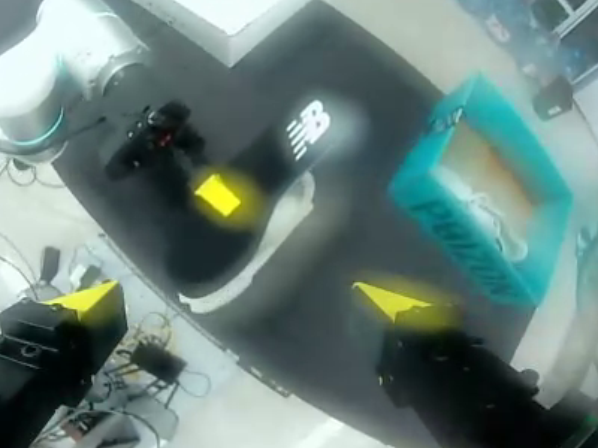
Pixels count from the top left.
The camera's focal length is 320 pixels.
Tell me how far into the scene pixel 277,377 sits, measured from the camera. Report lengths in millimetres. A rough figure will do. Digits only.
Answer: 537
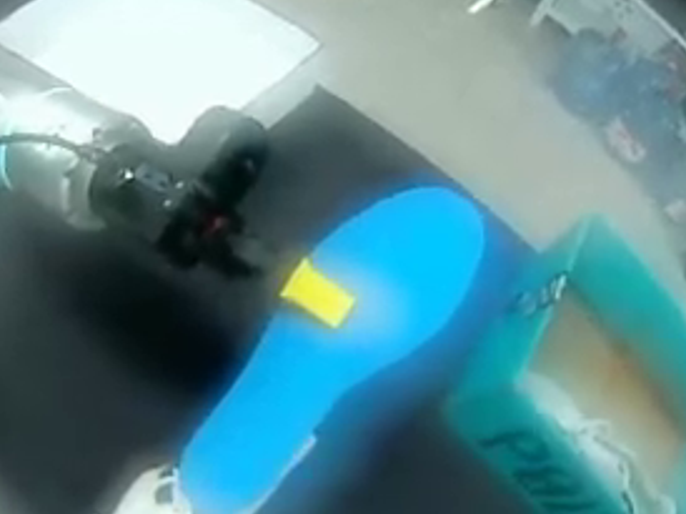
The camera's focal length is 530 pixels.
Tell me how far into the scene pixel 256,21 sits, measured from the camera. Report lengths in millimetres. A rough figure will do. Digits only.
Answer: 675
